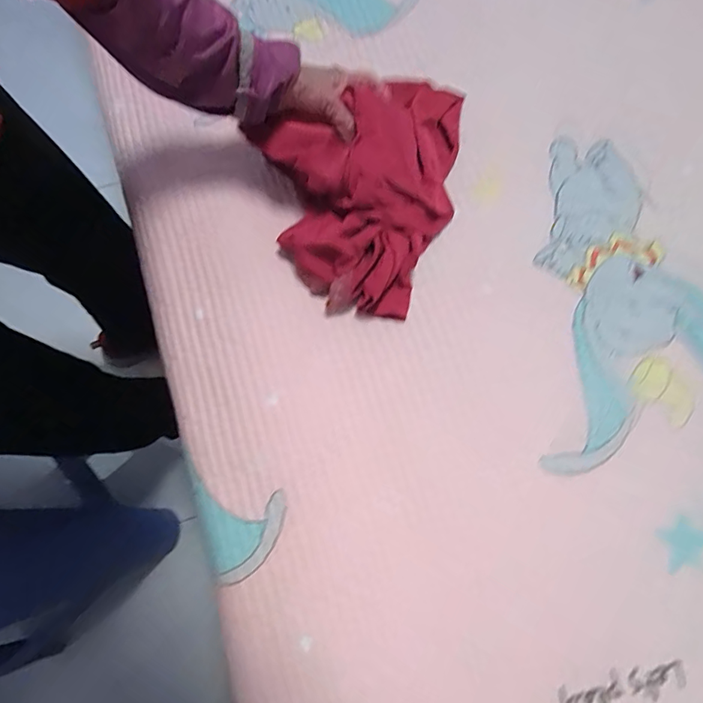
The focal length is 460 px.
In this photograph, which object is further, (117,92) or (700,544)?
(117,92)

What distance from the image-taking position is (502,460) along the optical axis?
17.16 inches

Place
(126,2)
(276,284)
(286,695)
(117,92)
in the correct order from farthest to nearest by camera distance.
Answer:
(117,92) → (276,284) → (286,695) → (126,2)

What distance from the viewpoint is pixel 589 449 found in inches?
17.11

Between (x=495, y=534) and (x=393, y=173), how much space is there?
0.36 meters

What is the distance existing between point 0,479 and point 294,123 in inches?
22.56

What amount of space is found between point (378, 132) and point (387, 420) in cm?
29.3

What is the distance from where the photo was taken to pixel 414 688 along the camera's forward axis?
393mm

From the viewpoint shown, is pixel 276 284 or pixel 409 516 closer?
pixel 409 516

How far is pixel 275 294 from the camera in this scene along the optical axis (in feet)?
1.57

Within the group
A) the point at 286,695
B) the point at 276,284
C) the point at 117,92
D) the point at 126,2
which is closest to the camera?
the point at 126,2

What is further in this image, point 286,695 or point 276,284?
point 276,284

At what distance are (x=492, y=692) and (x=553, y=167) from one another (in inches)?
20.71

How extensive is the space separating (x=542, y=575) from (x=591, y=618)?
0.05 m

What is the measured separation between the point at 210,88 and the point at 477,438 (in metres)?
0.41

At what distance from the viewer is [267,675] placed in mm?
397

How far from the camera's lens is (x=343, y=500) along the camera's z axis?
434 millimetres

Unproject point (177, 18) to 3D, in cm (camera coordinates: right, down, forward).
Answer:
(-13.4, -25.7, 35.1)

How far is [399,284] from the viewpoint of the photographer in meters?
0.47

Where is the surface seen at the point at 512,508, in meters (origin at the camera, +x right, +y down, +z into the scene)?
(0.151, 0.147, 0.426)

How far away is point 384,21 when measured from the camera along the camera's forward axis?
549 mm

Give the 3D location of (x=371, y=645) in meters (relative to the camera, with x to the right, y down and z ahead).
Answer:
(0.018, 0.259, 0.402)

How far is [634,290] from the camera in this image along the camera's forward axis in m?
0.47
